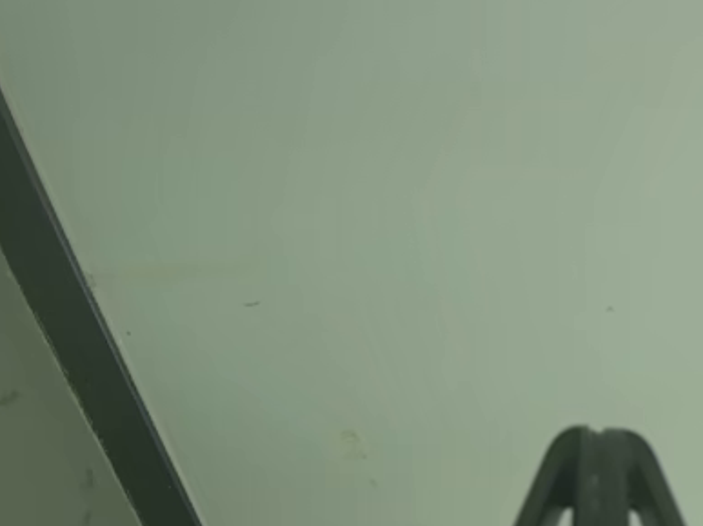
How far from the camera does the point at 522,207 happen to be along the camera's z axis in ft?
1.920

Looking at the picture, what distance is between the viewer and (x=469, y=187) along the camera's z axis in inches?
23.26

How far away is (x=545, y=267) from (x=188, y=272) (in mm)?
261

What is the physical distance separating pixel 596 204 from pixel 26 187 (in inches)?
15.56

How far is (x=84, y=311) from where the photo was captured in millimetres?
732

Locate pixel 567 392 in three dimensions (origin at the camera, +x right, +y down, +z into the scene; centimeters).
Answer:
(15.7, 9.3, 63.3)

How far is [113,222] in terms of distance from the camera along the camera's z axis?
27.30 inches

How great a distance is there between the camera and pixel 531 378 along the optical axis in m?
0.637

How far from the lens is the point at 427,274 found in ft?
2.063

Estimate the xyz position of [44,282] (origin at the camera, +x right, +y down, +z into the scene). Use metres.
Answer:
(-0.218, 0.018, 0.727)

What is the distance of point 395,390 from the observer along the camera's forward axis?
2.231ft

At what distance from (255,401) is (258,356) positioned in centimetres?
4.4

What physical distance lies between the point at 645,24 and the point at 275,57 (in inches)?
8.96

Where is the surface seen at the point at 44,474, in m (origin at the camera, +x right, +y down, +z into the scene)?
(-0.231, 0.165, 0.734)

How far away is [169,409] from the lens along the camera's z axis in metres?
0.758

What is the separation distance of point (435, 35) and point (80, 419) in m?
0.432

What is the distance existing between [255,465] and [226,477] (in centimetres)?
3.3

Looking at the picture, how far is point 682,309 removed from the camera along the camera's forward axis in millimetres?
575
